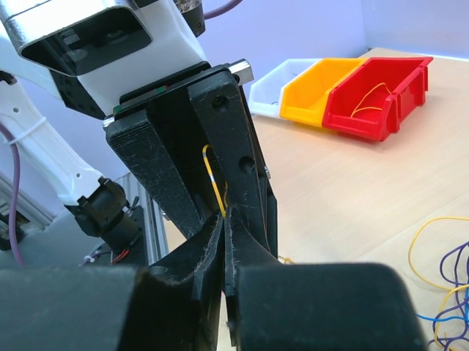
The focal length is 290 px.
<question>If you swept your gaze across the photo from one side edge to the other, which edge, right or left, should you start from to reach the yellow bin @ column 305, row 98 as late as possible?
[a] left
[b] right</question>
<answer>a</answer>
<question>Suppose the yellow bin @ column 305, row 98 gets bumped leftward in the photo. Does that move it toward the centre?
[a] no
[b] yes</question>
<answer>b</answer>
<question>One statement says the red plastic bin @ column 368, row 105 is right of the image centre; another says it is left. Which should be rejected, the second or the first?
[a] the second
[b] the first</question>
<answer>a</answer>
